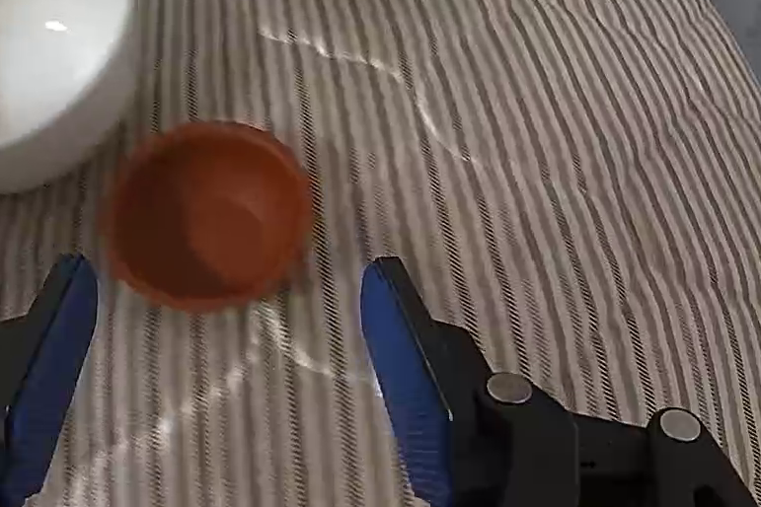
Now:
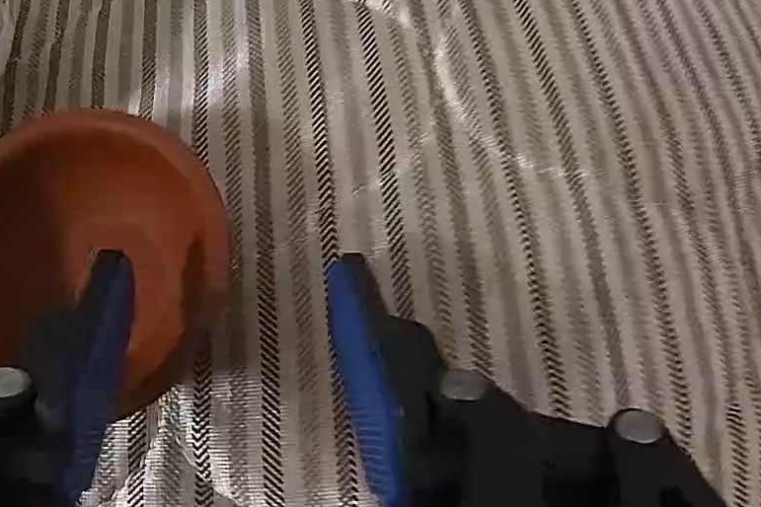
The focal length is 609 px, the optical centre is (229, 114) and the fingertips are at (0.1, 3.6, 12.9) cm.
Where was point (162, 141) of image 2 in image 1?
[278, 149]
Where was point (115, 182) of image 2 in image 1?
[235, 179]
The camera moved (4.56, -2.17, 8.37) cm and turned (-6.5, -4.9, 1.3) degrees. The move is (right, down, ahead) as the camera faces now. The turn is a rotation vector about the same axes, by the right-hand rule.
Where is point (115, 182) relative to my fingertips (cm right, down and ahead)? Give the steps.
In image 1: (235, 179)
Lens distortion: small
Corrected for the turn = (235, 179) rotated by (6.5, 4.9, -1.3) degrees = (288, 109)
Shift in x = 288 − 115 = 173 px
Pixels from centre = 288 − 229 = 59 px
Depth = (focal length × move right − pixels from centre × move ahead) / shift = (609 × 4.56 − 59 × 8.37) / 173 = (2777.04 − 493.83) / 173 = 2283.21 / 173 = 13.2 cm
Right of the camera = (x − centre x) × depth / focal length = (115 − 229) × 13.2 / 609 = -2.5 cm
Down from the camera = (y − centre y) × depth / focal length = (182 − 114) × 13.2 / 609 = 1.5 cm
Offset = (right, down, depth) − fingertips = (-2.5, 1.5, 13.2) − (0.1, 3.6, 12.9) = (-2.6, -2.1, 0.3) cm
Between the fingers? no
